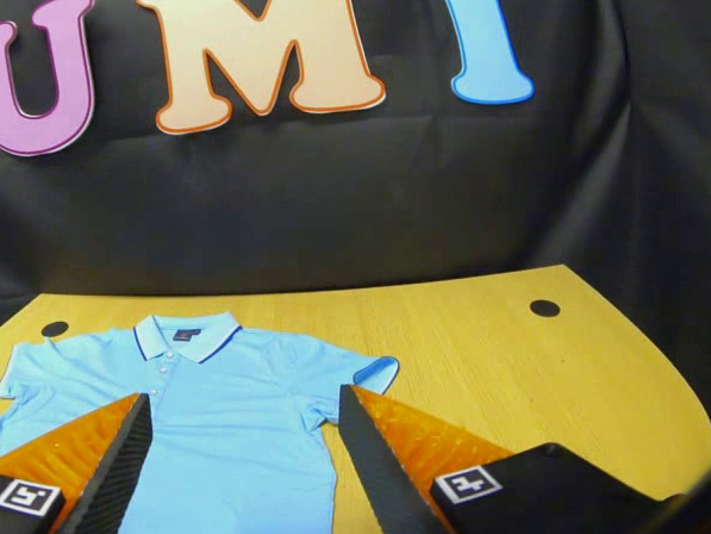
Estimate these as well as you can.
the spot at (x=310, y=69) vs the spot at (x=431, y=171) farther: the spot at (x=431, y=171)
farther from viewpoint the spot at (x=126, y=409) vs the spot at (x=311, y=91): the spot at (x=311, y=91)
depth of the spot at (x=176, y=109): 48.5 cm
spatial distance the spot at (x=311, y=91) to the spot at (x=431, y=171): 24.7 cm
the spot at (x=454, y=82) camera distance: 56.7 cm
